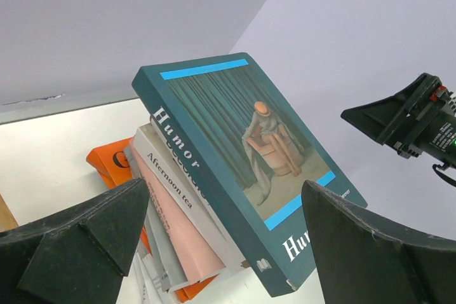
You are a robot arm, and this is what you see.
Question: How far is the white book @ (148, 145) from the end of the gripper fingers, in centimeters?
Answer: roughly 23.0 cm

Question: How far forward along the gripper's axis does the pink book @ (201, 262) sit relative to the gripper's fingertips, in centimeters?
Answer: roughly 2.4 cm

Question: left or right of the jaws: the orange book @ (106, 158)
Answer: left

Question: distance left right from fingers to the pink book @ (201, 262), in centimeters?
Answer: 3.0 cm to the left

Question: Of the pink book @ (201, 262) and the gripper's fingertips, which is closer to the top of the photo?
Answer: the gripper's fingertips

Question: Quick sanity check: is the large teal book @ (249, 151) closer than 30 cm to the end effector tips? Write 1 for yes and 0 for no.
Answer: 1

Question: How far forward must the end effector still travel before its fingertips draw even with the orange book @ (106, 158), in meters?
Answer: roughly 0.181 m

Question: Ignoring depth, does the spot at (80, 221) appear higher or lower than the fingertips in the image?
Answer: lower

